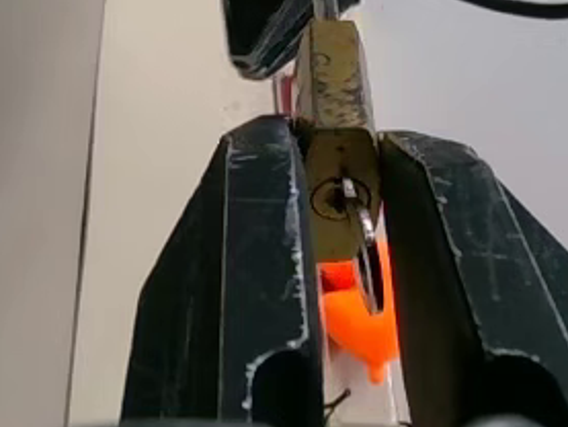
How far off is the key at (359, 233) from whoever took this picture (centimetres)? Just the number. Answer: 10
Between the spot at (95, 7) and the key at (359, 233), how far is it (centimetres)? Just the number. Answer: 28
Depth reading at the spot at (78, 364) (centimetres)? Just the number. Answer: 31
